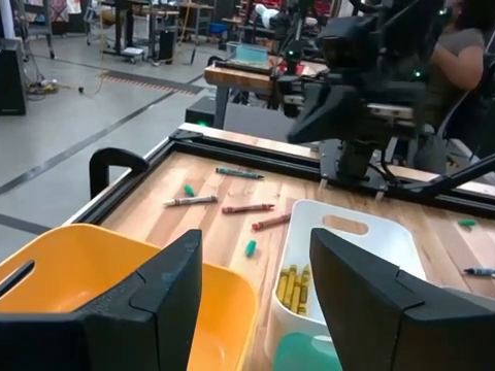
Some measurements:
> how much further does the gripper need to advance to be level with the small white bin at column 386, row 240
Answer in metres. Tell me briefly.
That'd be 0.266 metres.
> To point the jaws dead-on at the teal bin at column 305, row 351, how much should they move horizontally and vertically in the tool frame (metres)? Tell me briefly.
About 0.050 metres to the right and 0.157 metres down.
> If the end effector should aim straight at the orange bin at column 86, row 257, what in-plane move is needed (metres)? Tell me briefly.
Translate 0.151 metres to the left and 0.120 metres down.
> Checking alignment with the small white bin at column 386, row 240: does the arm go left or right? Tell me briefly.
From what I can see, right.
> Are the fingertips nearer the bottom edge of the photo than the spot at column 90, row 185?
Yes.
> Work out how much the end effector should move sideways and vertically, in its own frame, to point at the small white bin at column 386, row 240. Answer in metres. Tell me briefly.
Go 0.182 metres to the right and 0.145 metres down.
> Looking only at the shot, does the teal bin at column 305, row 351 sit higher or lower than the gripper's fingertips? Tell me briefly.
The teal bin at column 305, row 351 is lower in the shot.
